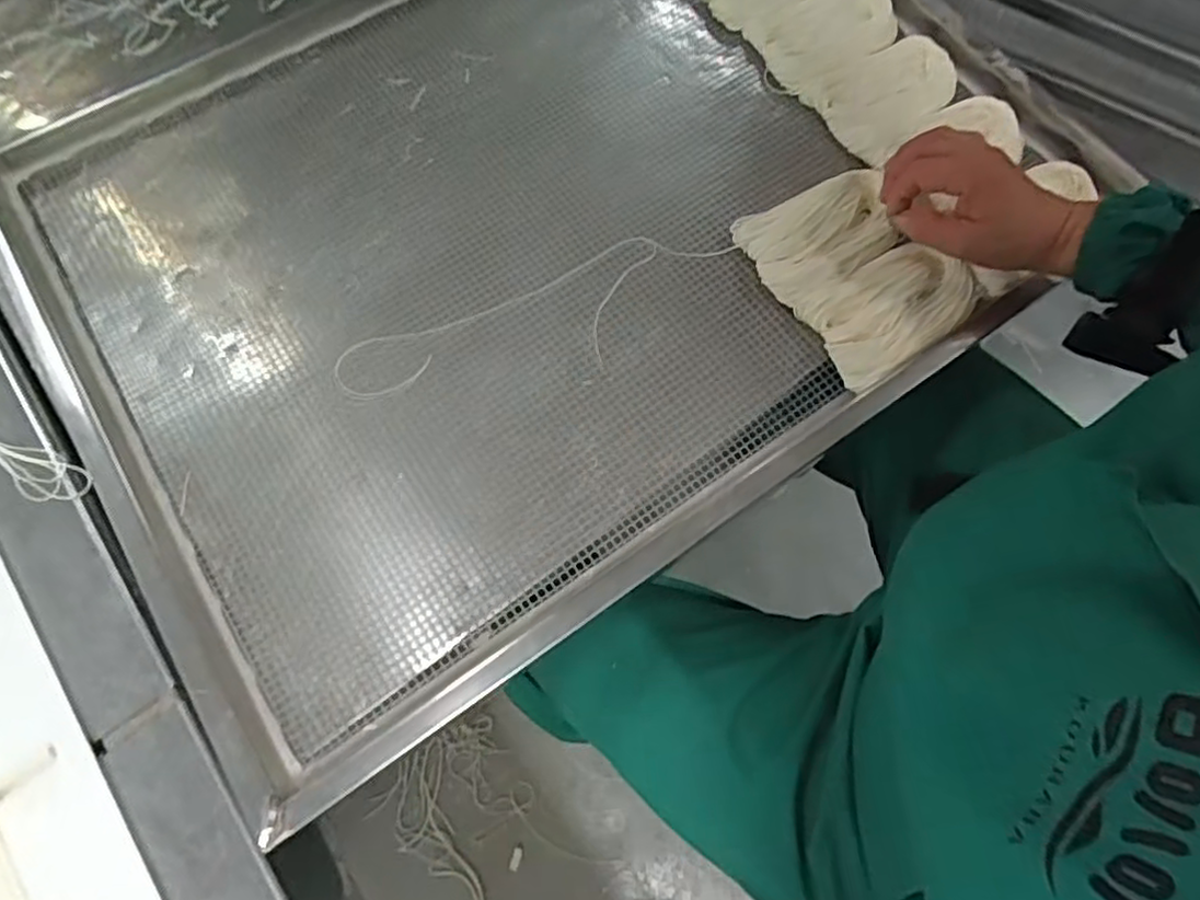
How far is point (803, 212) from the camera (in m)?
0.589
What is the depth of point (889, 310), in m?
0.561
